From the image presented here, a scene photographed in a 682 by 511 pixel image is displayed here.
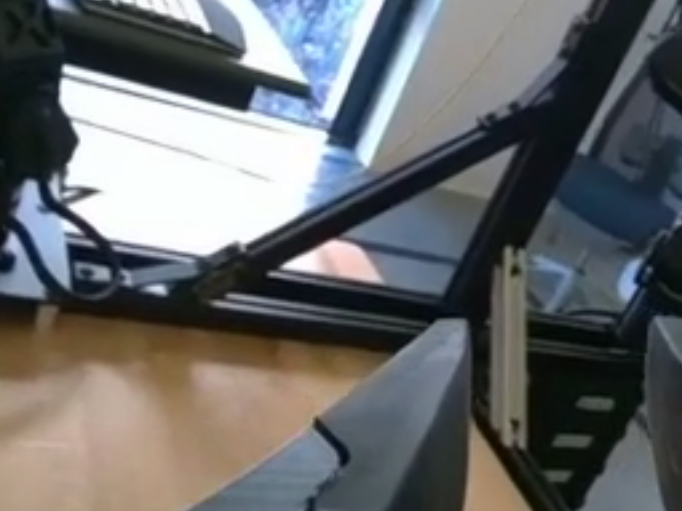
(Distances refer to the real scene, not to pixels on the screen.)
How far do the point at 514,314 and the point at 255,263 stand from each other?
207 mm

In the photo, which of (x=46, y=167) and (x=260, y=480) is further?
(x=46, y=167)

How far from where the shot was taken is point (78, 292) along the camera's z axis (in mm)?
580

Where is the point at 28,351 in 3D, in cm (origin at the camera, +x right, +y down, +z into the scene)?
(-17.9, 5.5, 54.7)

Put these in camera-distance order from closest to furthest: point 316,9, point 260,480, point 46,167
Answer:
1. point 260,480
2. point 46,167
3. point 316,9

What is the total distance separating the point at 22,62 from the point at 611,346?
23.15 inches

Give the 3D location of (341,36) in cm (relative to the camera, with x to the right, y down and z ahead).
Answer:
(0.9, -87.4, 344.9)

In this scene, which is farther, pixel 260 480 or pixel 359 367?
pixel 359 367

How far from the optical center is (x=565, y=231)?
2.820 metres

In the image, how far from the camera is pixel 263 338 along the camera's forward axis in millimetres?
650

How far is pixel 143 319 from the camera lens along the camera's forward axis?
2.016 feet

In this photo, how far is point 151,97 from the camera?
3.227 ft

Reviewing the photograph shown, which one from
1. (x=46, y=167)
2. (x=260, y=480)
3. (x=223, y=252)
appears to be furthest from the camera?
(x=223, y=252)

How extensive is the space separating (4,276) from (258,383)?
0.554 feet

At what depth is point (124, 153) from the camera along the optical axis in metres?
0.831

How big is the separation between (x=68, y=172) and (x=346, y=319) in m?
0.271

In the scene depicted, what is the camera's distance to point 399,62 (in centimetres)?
331.5

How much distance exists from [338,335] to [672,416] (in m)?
0.585

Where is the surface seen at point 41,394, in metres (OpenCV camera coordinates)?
(-0.162, 0.076, 0.518)

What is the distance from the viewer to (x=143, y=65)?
966mm

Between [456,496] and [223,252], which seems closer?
[456,496]

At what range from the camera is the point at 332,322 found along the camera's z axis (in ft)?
2.218

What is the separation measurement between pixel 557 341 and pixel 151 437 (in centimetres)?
42.2
